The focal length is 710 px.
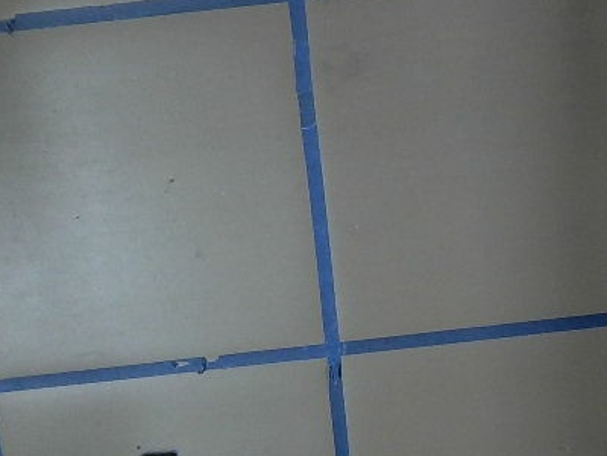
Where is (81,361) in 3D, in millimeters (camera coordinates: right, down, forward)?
(-154, 92, 499)

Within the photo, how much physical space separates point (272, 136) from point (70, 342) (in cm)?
20.0

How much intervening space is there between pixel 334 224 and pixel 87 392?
0.211m

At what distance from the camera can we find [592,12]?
43.9 centimetres

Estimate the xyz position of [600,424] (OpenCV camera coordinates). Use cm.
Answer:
(21.5, 14.2, 50.5)

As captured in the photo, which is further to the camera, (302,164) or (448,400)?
(448,400)

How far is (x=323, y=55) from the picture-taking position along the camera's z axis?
44.9cm

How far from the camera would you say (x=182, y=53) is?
17.73 inches

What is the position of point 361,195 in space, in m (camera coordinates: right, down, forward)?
(0.039, -0.022, 0.469)

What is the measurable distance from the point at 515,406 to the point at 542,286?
0.091 meters

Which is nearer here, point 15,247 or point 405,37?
point 405,37

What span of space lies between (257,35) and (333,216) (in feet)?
0.417

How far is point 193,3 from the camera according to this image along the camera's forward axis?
1.453 ft

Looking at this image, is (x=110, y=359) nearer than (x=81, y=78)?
No

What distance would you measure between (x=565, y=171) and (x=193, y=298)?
265mm

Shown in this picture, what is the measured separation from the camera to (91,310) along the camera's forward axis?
491 millimetres

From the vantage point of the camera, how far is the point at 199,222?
0.475 metres

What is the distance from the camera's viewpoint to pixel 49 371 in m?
0.502

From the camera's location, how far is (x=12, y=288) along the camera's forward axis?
0.488 meters

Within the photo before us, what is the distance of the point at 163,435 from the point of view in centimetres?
51.2

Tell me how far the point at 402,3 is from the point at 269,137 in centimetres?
12.0
